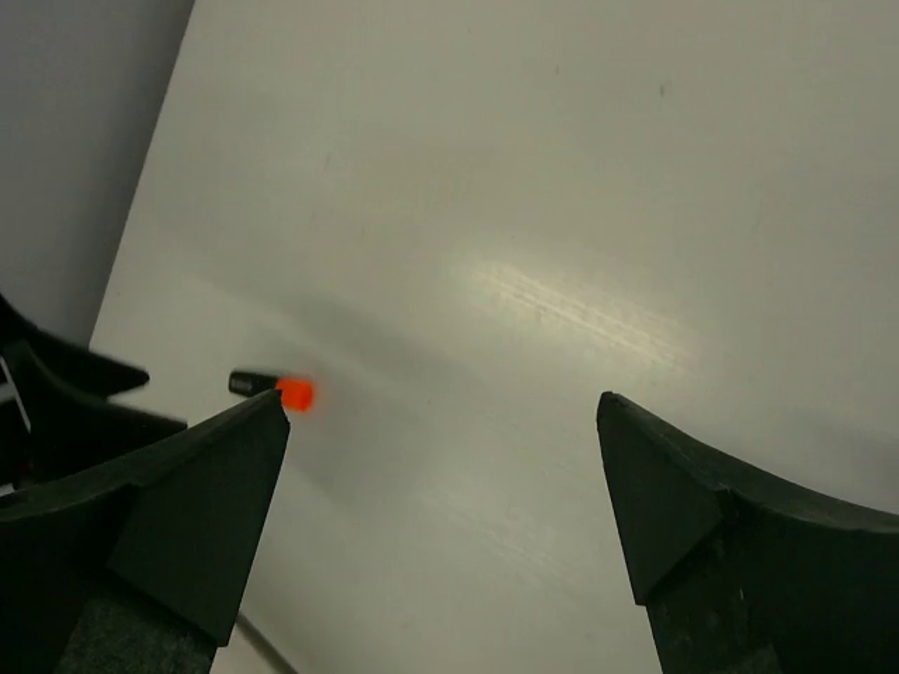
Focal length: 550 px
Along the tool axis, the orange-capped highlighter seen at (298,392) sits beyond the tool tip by 19.9 cm.
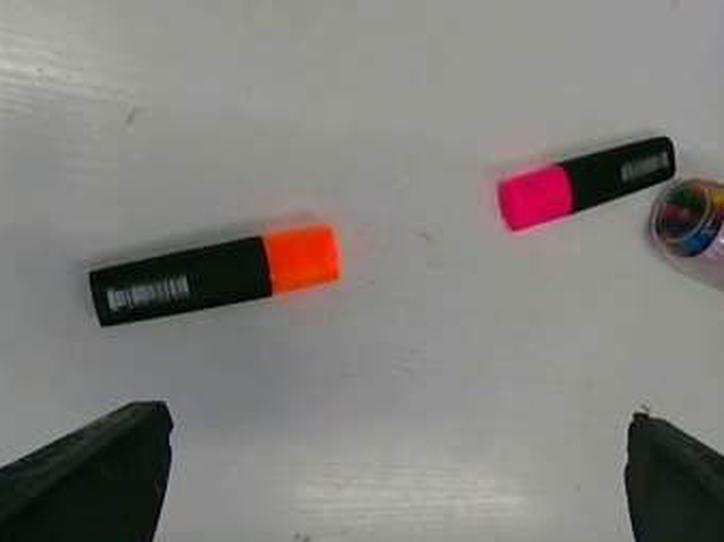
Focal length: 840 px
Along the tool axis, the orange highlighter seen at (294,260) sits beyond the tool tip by 17.6 cm.
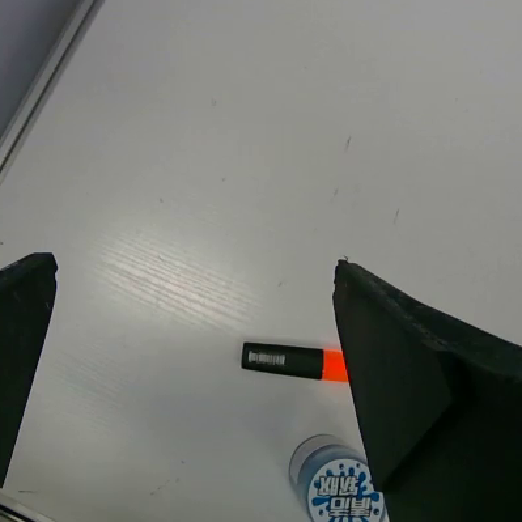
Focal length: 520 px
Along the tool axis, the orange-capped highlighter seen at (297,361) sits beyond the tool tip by 10.7 cm.
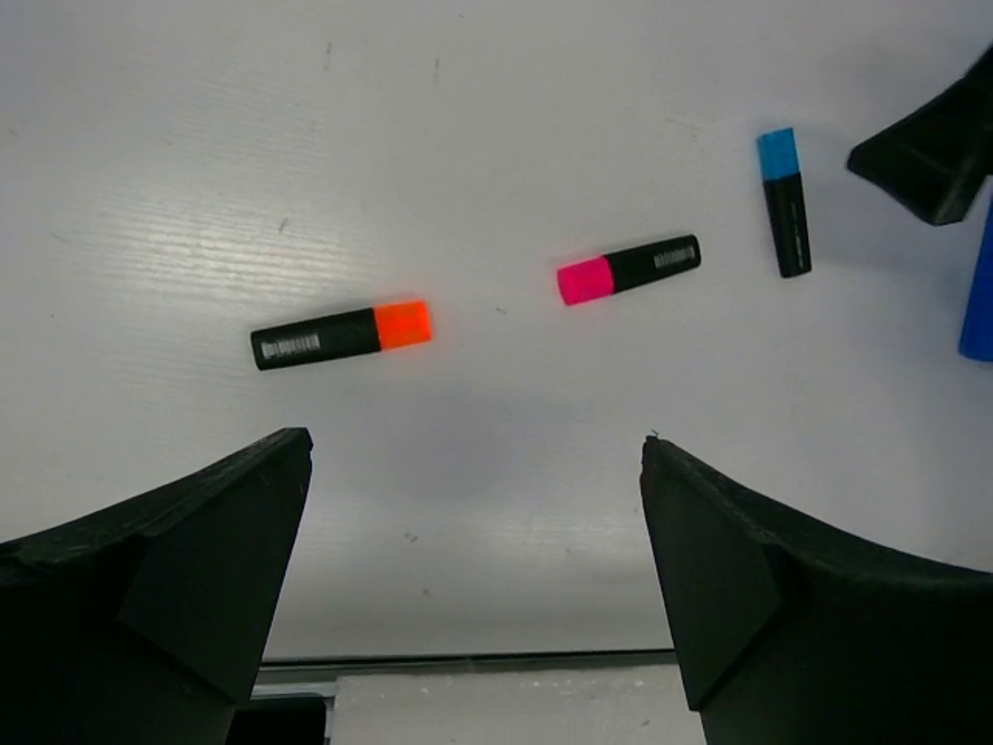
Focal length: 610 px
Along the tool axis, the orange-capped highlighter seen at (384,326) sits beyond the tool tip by 17.5 cm.
